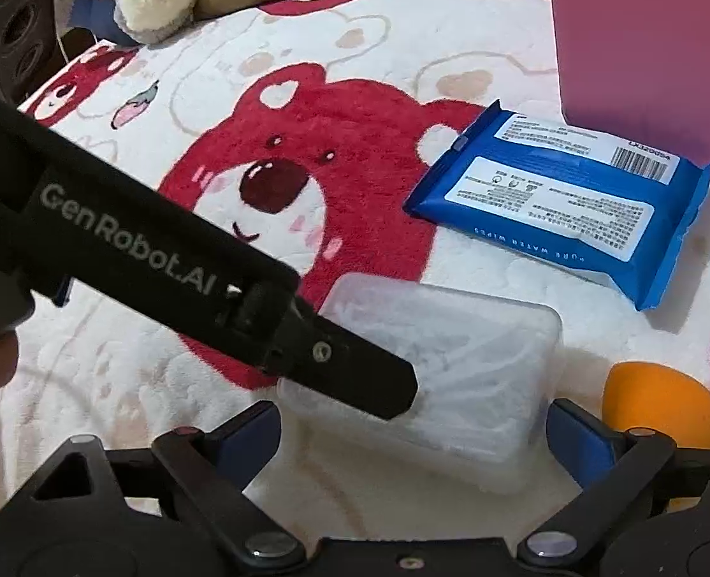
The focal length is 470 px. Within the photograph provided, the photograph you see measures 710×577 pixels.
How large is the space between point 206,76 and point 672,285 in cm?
44.2

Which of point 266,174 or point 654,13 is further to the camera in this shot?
point 266,174

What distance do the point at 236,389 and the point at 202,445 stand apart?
0.105 metres

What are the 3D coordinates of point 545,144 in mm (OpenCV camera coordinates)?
(87, -68, 202)

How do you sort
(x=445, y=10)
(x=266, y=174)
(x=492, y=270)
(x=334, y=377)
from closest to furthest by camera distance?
1. (x=334, y=377)
2. (x=492, y=270)
3. (x=266, y=174)
4. (x=445, y=10)

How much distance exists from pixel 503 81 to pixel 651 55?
0.398 feet

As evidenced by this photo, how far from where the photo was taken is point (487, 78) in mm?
270

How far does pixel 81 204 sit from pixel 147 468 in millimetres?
52

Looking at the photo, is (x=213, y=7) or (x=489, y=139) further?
(x=213, y=7)

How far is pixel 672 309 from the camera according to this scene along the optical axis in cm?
15.4

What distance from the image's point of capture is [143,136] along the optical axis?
0.395 metres

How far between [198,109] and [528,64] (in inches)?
10.87

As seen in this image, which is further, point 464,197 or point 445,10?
point 445,10

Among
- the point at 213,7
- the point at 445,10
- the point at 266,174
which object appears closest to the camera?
the point at 266,174

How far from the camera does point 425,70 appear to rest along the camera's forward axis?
0.298 meters

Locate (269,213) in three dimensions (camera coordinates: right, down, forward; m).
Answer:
(-0.048, -0.041, 0.260)

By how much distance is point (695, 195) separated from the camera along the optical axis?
160 millimetres

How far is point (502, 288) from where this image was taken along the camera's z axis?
188 mm

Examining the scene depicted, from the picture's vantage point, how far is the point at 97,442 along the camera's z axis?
0.270 ft

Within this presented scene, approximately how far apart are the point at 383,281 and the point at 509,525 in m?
0.093

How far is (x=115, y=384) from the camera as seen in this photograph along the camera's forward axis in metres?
0.220

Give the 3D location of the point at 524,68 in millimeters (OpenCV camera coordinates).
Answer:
(104, -141, 265)

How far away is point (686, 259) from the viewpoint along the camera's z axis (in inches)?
6.40
